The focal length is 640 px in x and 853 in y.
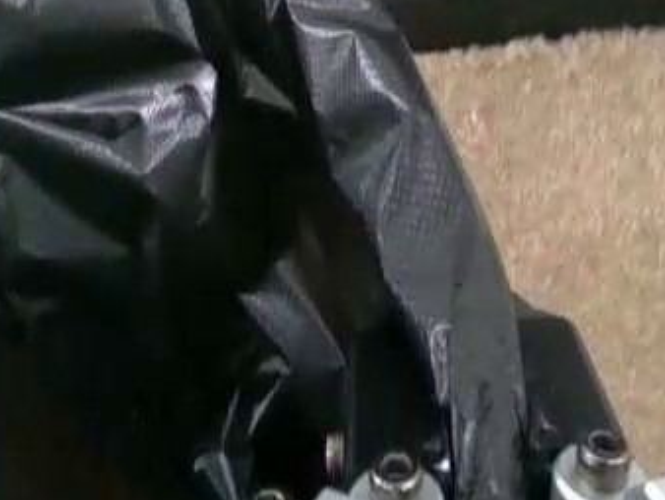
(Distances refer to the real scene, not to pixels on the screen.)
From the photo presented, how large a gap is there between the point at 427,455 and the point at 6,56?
4.59 inches

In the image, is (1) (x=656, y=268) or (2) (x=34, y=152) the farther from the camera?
(1) (x=656, y=268)

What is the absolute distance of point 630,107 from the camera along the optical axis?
473 mm

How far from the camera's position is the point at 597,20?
489 mm

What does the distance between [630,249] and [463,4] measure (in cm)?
18.8

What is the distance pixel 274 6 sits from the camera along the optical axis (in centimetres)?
13.0

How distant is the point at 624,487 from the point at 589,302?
37.3cm

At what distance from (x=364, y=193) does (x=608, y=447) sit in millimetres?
52

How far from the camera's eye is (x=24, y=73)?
151 millimetres

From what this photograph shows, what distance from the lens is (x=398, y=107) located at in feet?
0.390

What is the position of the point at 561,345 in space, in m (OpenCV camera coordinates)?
(0.042, 0.013, 0.114)

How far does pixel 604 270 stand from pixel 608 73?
0.402 feet

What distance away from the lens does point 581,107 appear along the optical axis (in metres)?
0.482

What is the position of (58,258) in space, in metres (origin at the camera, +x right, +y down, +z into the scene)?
(-0.065, 0.002, 0.156)

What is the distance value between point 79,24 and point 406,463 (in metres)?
0.104

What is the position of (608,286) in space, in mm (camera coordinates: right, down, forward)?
(193, 19, 435)

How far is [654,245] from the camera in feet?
1.428

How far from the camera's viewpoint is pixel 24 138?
0.151 metres

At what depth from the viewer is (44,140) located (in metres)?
0.150
